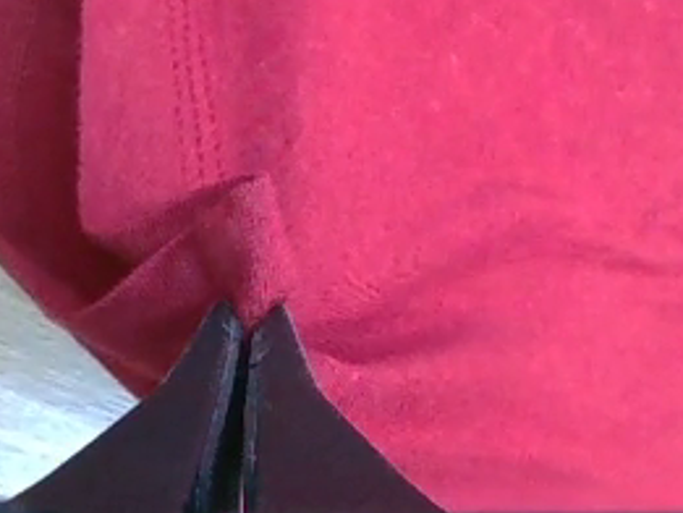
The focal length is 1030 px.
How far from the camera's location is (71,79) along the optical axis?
21.9cm

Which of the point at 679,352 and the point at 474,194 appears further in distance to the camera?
the point at 679,352

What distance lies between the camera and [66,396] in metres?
0.248

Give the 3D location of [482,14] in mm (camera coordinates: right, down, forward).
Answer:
(38, -66, 276)

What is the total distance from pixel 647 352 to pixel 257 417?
0.233 meters

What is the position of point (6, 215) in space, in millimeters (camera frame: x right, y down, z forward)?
(-73, -9, 219)

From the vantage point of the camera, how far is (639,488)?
316 millimetres

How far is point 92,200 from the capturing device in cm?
21.4

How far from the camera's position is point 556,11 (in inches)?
11.34

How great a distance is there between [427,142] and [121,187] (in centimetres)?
8.9

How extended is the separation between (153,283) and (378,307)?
0.294ft

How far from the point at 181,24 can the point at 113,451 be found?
14.8 centimetres

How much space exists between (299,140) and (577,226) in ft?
0.312

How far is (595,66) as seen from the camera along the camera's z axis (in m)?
0.296

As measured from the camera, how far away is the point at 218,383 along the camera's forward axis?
4.46 inches

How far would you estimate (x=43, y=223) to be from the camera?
0.716ft

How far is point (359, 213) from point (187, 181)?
56 mm

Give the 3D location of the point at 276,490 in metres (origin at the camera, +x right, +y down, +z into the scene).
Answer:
(-0.005, 0.019, 0.084)

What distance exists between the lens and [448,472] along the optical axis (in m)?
0.280
